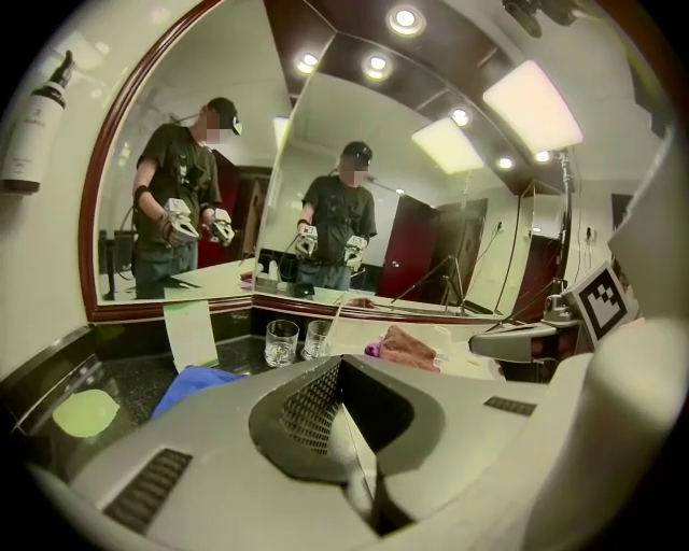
> Depth to the spot at pixel (489,250), please. (in inches)
48.2 inches
> For the spot at pixel (481,288) and the spot at pixel (306,269), whose distance to the camera is larger?
The spot at pixel (481,288)
> How much is the distance from the spot at pixel (489,250) to the spot at pixel (421,363) (inches)?
62.4 inches
